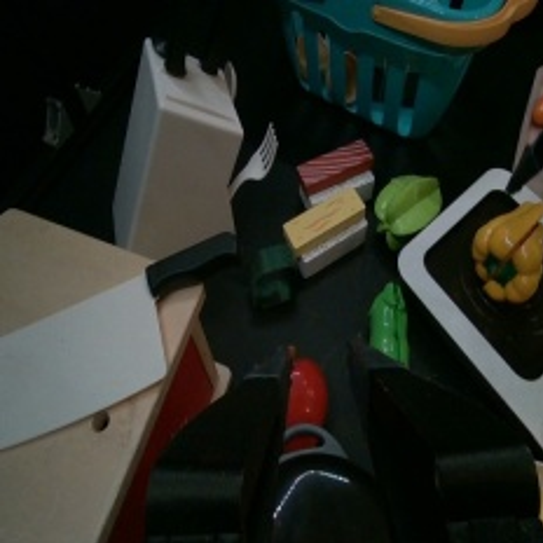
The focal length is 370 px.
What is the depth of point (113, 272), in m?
0.223
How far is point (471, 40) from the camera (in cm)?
31.5
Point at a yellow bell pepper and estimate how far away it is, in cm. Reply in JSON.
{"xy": [509, 253], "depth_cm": 30.3}
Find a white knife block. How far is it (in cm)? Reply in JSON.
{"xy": [183, 139], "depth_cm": 26.9}
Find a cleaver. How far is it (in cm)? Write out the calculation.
Position in the image: (66, 366)
Edges: (95, 296), (140, 389)
Size in pixels = sqrt((140 - 95)**2 + (389 - 296)**2) = 103 px
True size ~ 5.5 cm
Depth = focal length * true size / size in pixels = 370 * 5.5 / 103 = 19.8 cm
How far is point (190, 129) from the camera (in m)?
0.266
